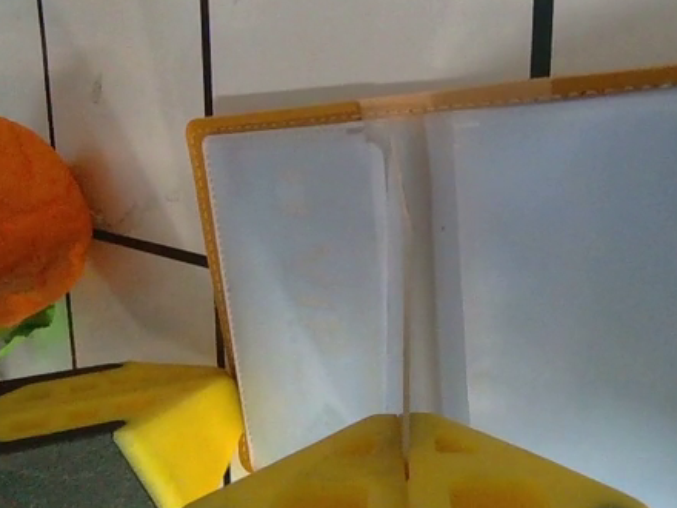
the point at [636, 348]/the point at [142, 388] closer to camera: the point at [636, 348]
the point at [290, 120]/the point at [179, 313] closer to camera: the point at [290, 120]
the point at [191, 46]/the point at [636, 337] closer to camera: the point at [636, 337]
